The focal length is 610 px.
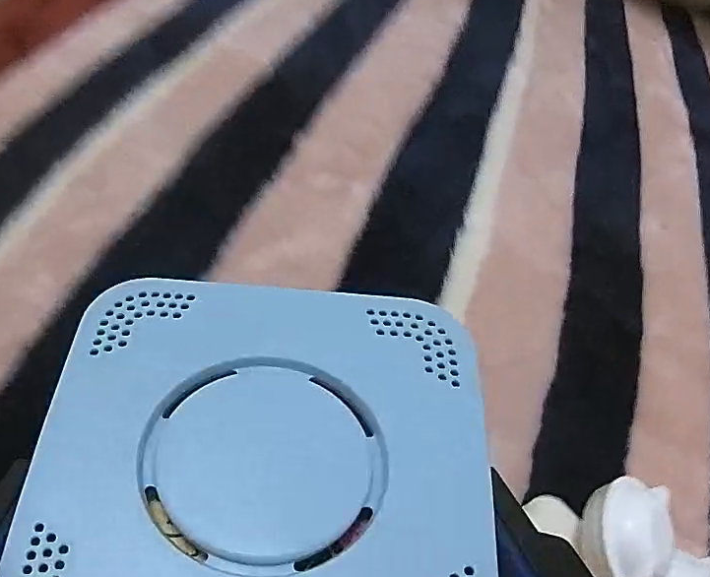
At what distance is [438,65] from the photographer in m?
0.275

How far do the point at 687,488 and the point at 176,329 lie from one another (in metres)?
0.157

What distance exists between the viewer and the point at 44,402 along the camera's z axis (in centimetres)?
14.2

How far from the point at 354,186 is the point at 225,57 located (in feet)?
0.317

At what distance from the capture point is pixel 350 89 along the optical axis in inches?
9.80

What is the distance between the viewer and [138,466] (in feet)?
0.312

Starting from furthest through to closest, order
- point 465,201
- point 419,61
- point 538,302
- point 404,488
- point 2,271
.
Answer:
point 419,61
point 465,201
point 538,302
point 2,271
point 404,488

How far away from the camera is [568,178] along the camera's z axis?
0.237 m

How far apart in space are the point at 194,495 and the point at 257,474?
11 millimetres

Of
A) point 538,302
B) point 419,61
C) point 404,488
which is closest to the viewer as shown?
point 404,488

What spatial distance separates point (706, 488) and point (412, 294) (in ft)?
0.379

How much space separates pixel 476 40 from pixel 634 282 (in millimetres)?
160

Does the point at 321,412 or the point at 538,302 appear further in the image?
the point at 538,302

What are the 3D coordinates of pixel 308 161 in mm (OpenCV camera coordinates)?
(-16, -45, 215)

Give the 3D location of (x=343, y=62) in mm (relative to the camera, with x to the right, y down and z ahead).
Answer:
(-3, -102, 262)

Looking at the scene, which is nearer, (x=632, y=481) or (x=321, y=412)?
(x=321, y=412)

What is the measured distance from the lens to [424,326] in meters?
0.120

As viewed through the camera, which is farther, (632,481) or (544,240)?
(544,240)

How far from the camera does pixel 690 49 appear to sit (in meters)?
0.364

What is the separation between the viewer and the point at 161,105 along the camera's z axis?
22.3 centimetres

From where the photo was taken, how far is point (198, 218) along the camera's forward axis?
19.0 cm

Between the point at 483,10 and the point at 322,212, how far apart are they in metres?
0.207

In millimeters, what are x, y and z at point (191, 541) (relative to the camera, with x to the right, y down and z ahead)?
(-25, 41, 89)
